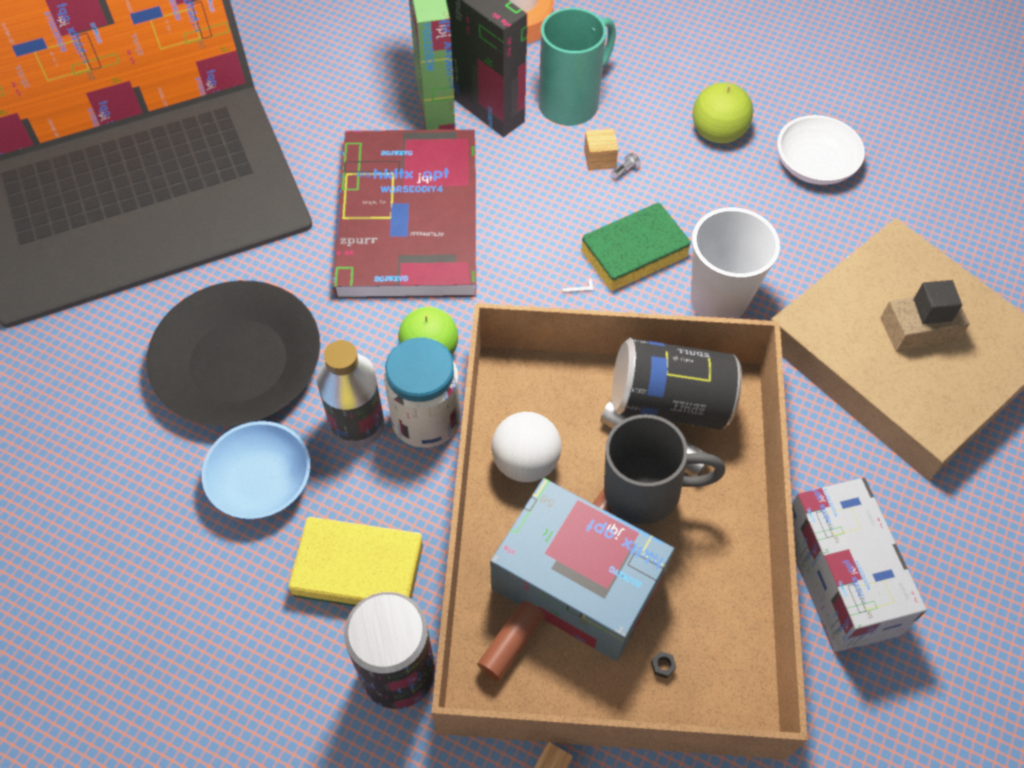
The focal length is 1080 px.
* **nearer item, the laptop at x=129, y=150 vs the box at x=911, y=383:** the box
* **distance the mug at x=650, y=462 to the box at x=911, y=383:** 274mm
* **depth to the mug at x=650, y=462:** 1031mm
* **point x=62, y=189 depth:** 1222mm
